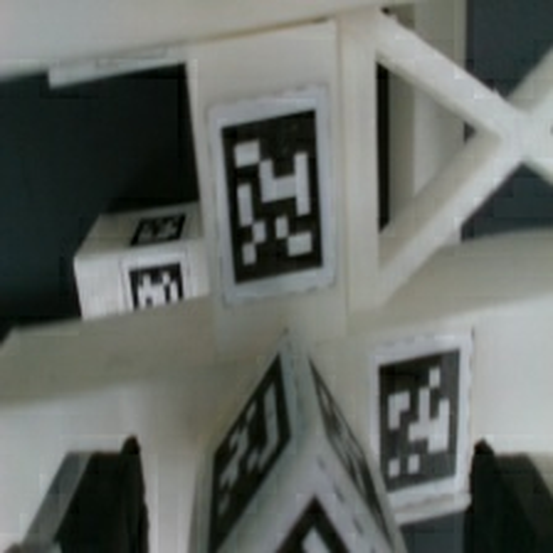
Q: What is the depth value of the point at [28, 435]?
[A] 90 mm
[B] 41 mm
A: [A] 90 mm
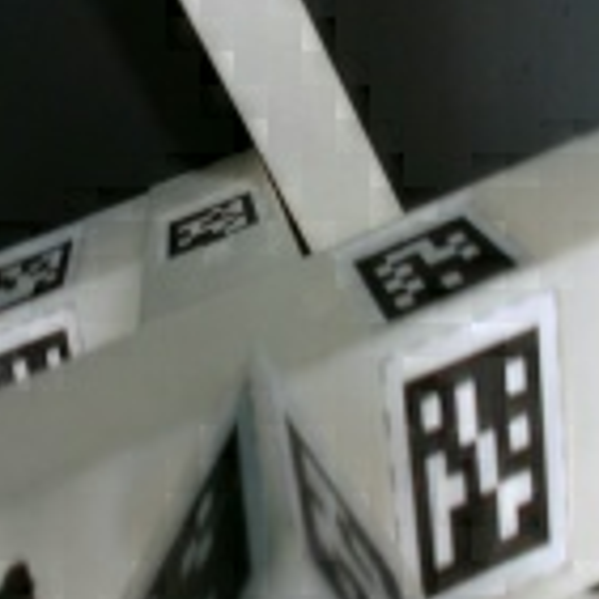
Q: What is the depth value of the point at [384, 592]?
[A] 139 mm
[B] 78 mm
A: [B] 78 mm
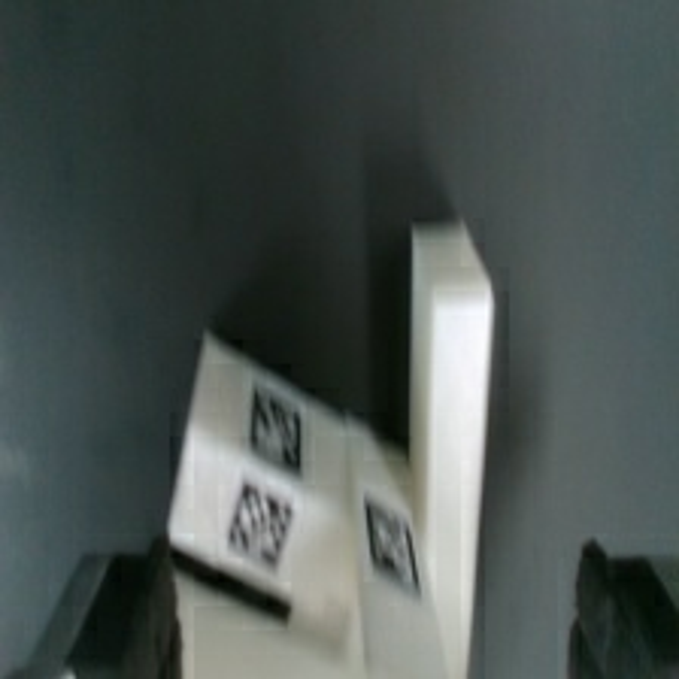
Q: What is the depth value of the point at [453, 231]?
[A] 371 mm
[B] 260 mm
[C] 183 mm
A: [C] 183 mm
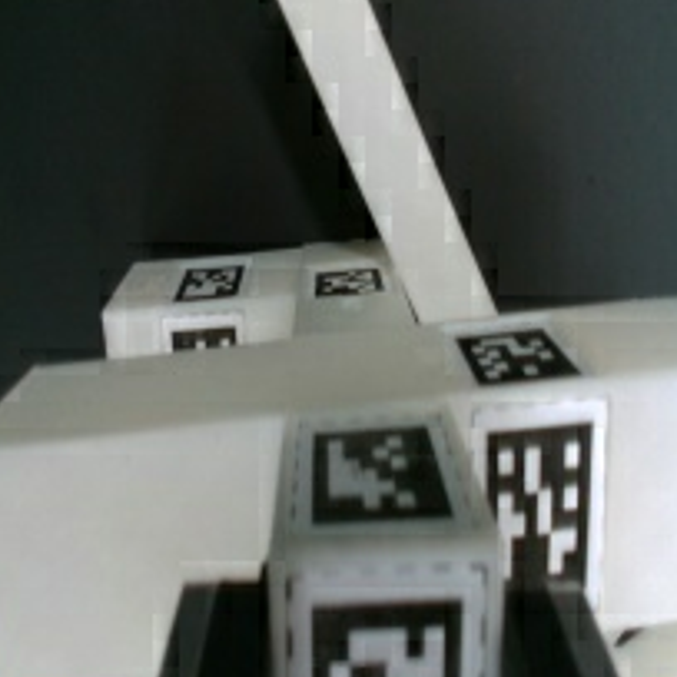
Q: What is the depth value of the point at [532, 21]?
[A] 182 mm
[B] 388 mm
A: [A] 182 mm
